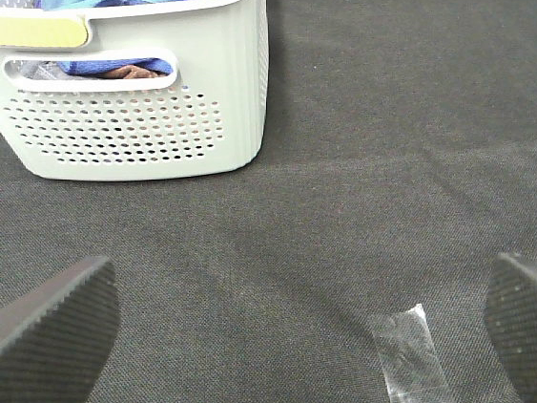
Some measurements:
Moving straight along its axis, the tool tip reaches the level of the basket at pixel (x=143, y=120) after 0.279 metres.
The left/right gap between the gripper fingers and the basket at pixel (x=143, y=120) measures 0.128 metres left.
